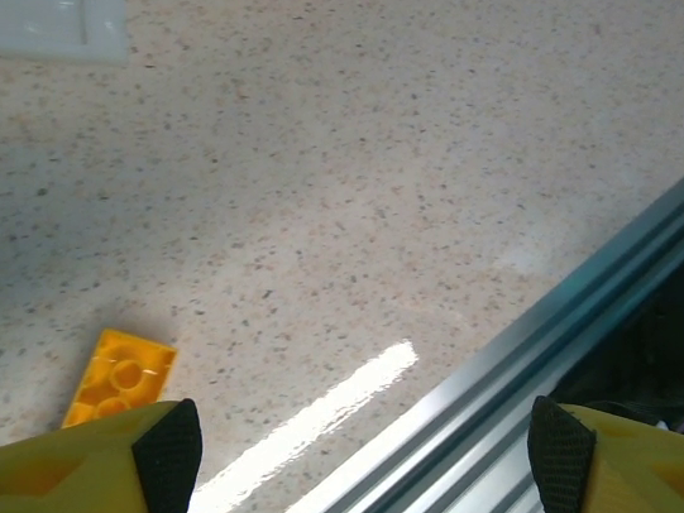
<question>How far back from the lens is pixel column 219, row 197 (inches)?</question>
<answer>Somewhere near 9.8 in.</answer>
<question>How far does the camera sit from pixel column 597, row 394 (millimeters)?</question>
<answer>Looks like 316 mm.</answer>
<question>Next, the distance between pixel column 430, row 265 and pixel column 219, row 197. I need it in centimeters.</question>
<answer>My estimate is 12.6 cm.</answer>
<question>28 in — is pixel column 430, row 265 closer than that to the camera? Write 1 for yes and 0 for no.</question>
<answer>1</answer>
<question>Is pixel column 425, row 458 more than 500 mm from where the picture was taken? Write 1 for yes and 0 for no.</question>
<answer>0</answer>
